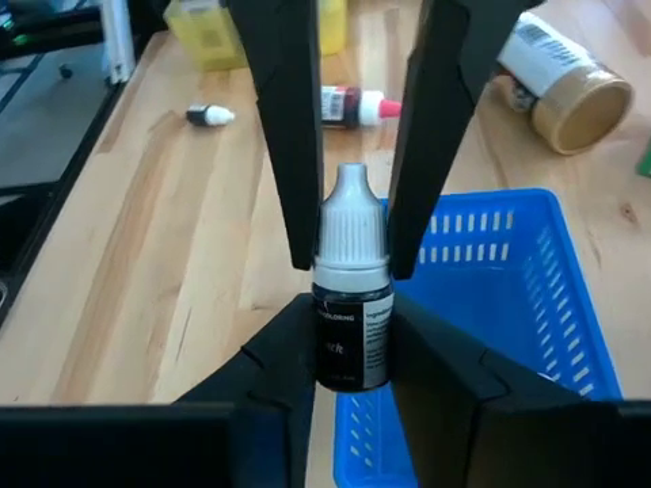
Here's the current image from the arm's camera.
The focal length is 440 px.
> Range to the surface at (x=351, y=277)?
Looks like 3.5in.
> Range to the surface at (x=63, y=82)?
Looks like 95.4in.
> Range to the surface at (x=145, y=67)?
Looks like 20.8in.
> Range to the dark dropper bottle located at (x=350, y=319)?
Looks like 3.5in.
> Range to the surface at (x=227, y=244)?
Looks like 13.1in.
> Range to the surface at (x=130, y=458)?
Looks like 1.4in.
